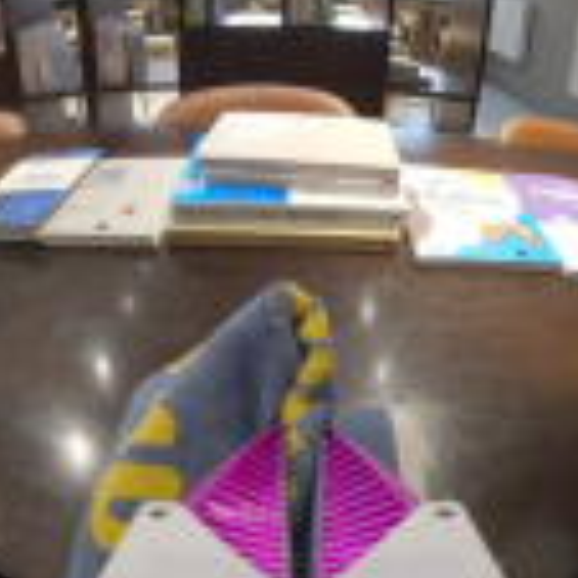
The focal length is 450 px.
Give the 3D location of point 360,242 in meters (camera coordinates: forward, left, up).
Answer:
(0.479, -0.077, 0.049)

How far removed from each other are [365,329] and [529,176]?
1.488 ft

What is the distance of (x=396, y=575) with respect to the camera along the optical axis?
7.5 centimetres

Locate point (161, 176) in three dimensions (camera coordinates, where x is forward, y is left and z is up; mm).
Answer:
(582, 176, 152)

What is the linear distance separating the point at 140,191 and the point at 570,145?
887 millimetres

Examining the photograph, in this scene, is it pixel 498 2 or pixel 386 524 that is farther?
pixel 498 2

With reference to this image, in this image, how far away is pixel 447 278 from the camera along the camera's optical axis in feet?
1.484

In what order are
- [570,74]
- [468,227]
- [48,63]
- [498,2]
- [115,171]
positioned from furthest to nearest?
1. [498,2]
2. [570,74]
3. [48,63]
4. [115,171]
5. [468,227]

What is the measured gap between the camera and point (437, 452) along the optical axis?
300 millimetres

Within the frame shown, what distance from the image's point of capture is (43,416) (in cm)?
30.8

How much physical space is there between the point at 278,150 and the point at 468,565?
46.9 cm

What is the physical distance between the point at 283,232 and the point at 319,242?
0.041m

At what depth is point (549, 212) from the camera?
1.780 ft

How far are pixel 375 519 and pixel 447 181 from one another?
58.7 cm

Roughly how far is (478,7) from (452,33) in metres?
0.303

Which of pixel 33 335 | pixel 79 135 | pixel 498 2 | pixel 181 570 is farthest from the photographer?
pixel 498 2

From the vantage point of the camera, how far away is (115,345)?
0.372 m

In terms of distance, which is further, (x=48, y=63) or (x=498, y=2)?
(x=498, y=2)

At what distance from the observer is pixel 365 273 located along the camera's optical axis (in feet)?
1.498

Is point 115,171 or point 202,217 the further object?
point 115,171

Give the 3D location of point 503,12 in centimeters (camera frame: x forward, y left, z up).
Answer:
(369.4, -230.3, 290.5)

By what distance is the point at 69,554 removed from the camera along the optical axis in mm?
225

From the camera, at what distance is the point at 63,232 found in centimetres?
47.5
